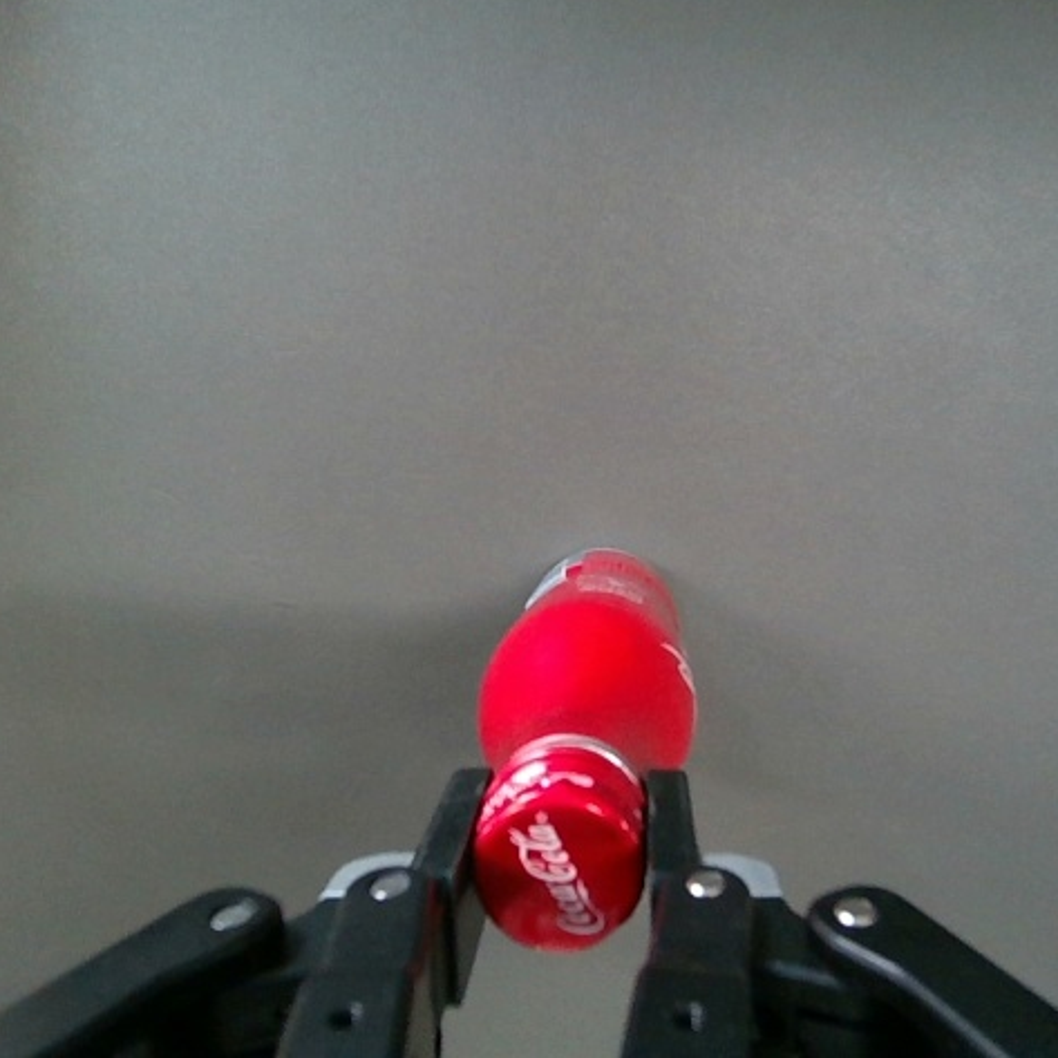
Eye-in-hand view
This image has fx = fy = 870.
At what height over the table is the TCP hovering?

6.0 inches

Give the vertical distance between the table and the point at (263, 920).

8.0 inches

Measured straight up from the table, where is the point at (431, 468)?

0.0 inches

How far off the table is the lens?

11.9 inches

